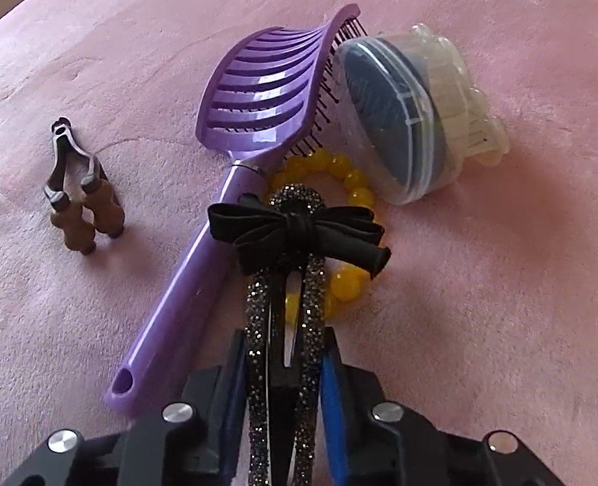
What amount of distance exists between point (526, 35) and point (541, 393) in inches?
10.11

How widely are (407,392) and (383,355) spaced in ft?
0.055

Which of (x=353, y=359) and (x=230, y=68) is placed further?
(x=230, y=68)

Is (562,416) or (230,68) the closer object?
(562,416)

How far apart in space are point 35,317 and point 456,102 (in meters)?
0.217

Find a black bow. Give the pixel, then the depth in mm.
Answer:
[295,234], 125 mm

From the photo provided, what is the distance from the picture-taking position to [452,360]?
0.423 ft

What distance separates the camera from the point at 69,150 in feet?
0.667

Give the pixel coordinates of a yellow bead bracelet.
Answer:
[344, 168]

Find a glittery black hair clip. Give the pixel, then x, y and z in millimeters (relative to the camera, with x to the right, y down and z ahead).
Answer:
(254, 339), at (-13, 29, 112)

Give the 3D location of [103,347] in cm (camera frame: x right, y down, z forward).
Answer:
(-8.5, 4.6, 14.7)

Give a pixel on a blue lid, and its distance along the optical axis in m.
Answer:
(407,121), 0.121 m

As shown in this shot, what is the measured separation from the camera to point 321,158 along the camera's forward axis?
0.598 feet

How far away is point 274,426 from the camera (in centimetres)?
10.5

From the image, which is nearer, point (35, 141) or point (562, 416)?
point (562, 416)

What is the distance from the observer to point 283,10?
0.276 metres

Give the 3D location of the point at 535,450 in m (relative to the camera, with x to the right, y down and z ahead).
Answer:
(0.088, 0.076, 0.106)

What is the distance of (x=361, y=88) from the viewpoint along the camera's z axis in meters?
0.146

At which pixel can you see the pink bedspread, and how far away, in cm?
(562, 234), 14.7 cm

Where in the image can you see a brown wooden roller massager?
[82,197]

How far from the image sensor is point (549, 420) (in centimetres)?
11.1

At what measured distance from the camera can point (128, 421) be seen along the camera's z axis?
0.131 metres

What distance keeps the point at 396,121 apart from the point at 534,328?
0.319 ft
